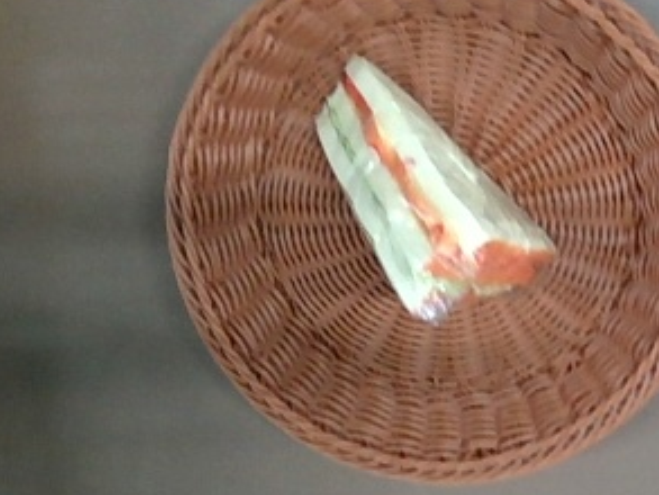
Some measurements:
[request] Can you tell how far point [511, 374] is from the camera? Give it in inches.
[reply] Around 19.9 in.
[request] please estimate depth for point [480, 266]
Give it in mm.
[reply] Around 384 mm.
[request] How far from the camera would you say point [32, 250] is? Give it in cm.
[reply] Around 57.6 cm.
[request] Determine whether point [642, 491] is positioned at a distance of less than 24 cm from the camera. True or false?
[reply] False.
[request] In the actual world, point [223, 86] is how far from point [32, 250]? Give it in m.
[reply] Around 0.183 m.
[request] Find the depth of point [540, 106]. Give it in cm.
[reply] Around 47.1 cm.
